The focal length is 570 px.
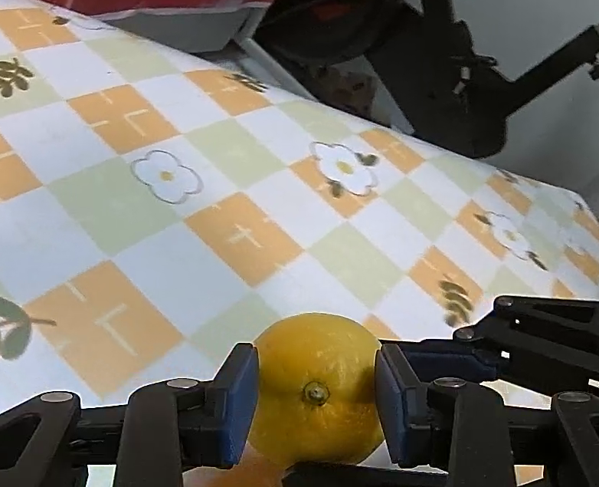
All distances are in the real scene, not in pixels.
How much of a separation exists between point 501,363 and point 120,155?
0.767ft

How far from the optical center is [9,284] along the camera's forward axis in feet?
0.757

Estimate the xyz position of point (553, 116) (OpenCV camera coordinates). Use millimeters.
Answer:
(674, -334, 1394)

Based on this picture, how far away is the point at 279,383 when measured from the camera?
0.158 m

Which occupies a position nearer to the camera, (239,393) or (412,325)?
(239,393)

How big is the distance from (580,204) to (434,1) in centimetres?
72.0

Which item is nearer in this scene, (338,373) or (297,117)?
(338,373)

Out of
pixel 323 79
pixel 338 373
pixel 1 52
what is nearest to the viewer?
pixel 338 373

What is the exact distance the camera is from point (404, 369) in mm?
130

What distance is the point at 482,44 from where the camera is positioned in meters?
1.400

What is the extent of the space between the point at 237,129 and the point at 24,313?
0.698 feet

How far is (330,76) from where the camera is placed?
1.487 meters

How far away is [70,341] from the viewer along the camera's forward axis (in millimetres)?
230

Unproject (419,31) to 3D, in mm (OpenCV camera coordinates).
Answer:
(277, -490, 1247)

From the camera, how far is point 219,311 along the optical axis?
0.933 feet

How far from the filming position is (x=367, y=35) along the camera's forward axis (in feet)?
4.292

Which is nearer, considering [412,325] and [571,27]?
[412,325]

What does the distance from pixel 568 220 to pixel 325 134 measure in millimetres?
334

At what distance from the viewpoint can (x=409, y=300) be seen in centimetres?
36.7

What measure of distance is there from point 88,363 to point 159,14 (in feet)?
3.156

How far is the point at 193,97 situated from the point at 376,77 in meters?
1.120

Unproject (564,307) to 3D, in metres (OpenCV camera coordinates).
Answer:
(0.106, 0.026, 0.212)

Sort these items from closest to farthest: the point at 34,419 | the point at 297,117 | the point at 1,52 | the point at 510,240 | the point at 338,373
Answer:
the point at 34,419 → the point at 338,373 → the point at 1,52 → the point at 297,117 → the point at 510,240
